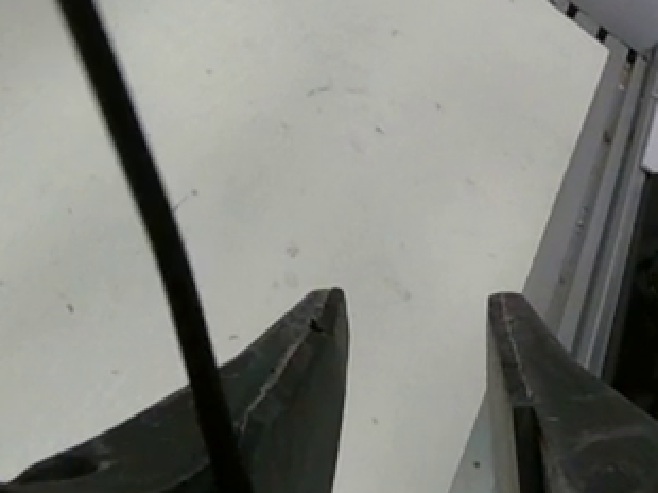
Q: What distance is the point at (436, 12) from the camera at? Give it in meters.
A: 0.538 meters
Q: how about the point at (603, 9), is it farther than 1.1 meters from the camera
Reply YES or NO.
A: NO
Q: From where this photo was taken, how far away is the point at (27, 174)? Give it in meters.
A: 0.351 meters
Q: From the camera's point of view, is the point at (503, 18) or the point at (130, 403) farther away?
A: The point at (503, 18)
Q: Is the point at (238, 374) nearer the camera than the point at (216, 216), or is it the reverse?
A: The point at (238, 374)
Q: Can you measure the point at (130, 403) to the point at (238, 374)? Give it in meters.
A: 0.223 meters
